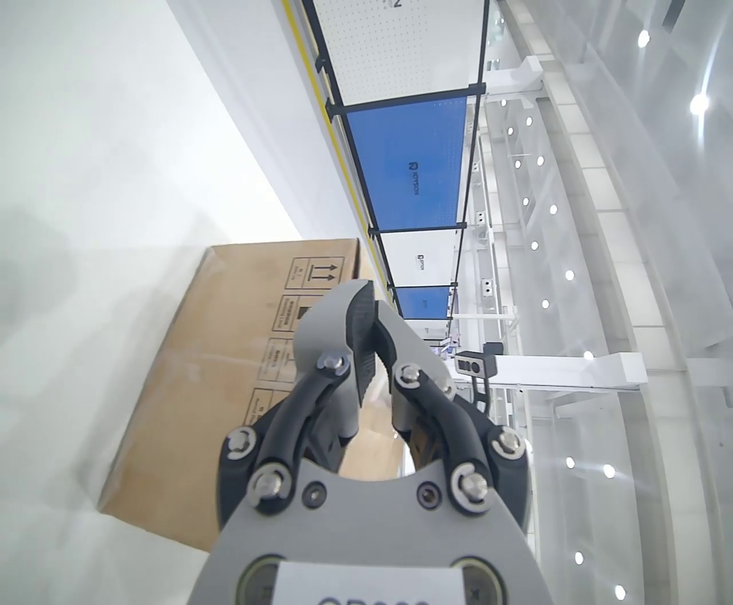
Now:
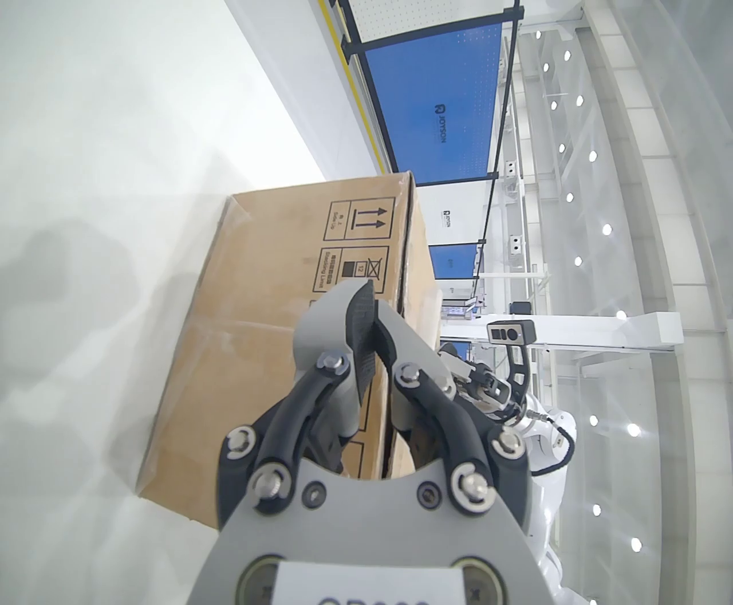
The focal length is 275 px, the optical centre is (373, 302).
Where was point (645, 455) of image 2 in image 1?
[621, 497]
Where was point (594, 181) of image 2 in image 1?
[555, 231]
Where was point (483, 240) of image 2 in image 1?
[455, 283]
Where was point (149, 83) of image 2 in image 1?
[146, 159]
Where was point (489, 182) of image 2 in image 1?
[458, 231]
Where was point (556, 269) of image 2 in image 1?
[525, 311]
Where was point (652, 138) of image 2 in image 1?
[607, 193]
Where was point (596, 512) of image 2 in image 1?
[579, 560]
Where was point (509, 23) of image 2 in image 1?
[473, 96]
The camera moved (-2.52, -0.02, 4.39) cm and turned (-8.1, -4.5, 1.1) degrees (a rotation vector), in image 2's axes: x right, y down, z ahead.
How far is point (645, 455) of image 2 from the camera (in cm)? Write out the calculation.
In image 1: (621, 497)
Lens distortion: too large to triangulate
Depth by eye ≈ 421.0 cm
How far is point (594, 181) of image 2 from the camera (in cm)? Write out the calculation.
In image 1: (555, 231)
Lens distortion: too large to triangulate
Depth by eye ≈ 514.3 cm
